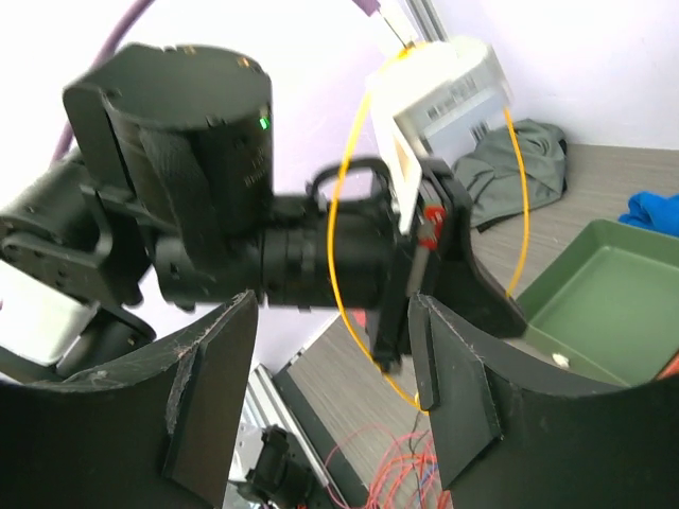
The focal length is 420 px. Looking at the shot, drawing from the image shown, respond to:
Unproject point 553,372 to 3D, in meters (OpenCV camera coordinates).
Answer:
(0.040, 0.023, 0.078)

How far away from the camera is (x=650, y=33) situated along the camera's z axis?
55.3 centimetres

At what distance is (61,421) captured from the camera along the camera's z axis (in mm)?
49

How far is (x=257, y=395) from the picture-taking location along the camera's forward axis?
32.70 inches

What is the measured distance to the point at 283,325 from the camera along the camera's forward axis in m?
0.886

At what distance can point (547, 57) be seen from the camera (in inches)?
27.48

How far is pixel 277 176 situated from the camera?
31.21 inches

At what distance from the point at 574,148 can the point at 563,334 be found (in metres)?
0.410

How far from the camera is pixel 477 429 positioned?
0.082m

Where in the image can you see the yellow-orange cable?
[331, 243]

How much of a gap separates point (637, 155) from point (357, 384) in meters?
0.605

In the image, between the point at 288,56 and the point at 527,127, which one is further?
the point at 527,127

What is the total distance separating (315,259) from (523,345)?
19.05 inches

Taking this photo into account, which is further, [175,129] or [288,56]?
[288,56]

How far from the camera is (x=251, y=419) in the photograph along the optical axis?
790 millimetres

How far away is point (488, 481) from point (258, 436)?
20.43 inches

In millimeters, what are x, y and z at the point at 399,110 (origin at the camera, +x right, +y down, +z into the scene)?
(21, -53, 152)
